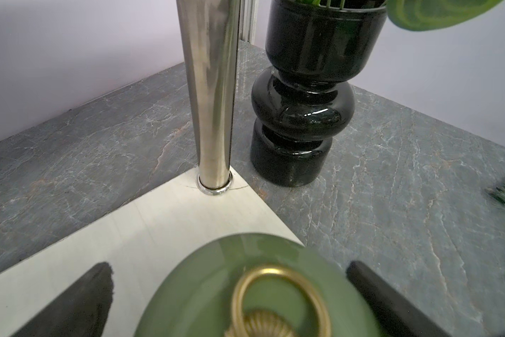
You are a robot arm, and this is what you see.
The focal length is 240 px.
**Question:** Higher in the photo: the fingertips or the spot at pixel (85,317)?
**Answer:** the fingertips

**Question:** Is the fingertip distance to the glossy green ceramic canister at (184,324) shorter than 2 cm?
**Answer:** nope

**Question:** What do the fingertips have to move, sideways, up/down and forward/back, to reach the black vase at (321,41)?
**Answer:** right: 7.3 cm, then up: 7.0 cm, then forward: 12.8 cm

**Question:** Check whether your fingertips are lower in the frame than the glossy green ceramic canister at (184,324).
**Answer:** nope

